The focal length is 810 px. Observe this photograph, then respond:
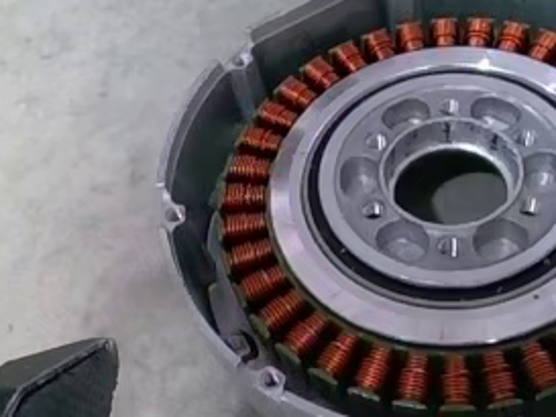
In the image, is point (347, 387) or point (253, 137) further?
point (253, 137)

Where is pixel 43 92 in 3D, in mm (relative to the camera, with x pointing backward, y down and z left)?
(-187, -26, 52)

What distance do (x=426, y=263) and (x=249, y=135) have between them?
0.041 metres

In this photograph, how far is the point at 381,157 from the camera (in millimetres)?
131

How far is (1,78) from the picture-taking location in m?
0.192

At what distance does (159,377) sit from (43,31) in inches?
3.86

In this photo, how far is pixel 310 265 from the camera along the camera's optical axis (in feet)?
0.405

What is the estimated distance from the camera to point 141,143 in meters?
0.173

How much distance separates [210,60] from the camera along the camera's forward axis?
0.184 meters

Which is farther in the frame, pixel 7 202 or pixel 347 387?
pixel 7 202

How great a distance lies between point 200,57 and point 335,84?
4.8cm

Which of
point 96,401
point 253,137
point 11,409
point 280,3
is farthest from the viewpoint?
point 280,3

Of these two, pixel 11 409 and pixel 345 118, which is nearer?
pixel 11 409

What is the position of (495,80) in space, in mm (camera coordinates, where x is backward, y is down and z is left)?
(-136, -21, -37)

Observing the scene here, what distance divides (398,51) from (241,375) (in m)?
0.071

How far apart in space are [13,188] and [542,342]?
0.113m

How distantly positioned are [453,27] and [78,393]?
3.89 inches

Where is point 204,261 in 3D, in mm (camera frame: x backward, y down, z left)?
(-133, 9, 12)

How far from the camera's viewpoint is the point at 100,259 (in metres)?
0.157

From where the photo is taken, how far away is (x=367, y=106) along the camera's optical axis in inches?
5.41

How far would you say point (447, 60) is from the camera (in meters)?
0.143

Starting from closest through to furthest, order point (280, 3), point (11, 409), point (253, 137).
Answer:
point (11, 409)
point (253, 137)
point (280, 3)

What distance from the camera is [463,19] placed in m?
0.154
